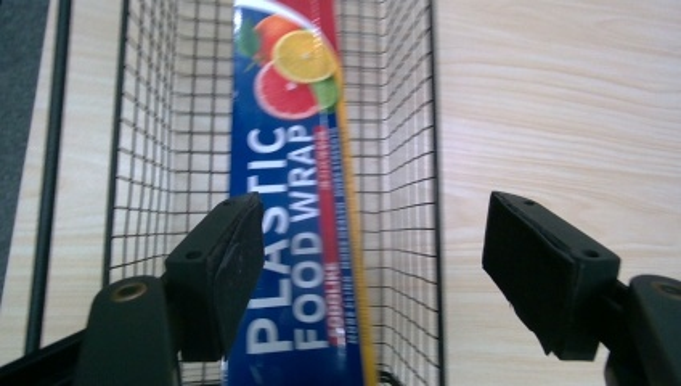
the depth at the spot at column 628, row 161? Use inches. Answer in JSON.
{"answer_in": 11.6}
Can you measure the spot at column 71, row 288 to the spot at column 360, row 87? Use inches. Answer in JSON.
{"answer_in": 8.9}
Do you think the spot at column 77, row 41 or the spot at column 469, row 39 is closer to the camera? Answer in JSON.
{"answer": "spot at column 77, row 41"}
Estimate how far from the lens the spot at column 508, row 78 is. Use inches. Answer in JSON.
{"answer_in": 11.0}
